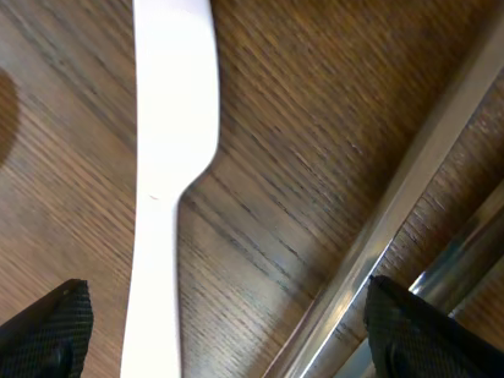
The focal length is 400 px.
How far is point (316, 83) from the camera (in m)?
0.102
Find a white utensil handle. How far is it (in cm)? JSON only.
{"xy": [152, 339], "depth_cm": 13.5}
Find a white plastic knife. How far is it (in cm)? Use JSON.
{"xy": [174, 22], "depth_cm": 10.0}
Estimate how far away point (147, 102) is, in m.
0.108
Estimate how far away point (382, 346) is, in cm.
8.6
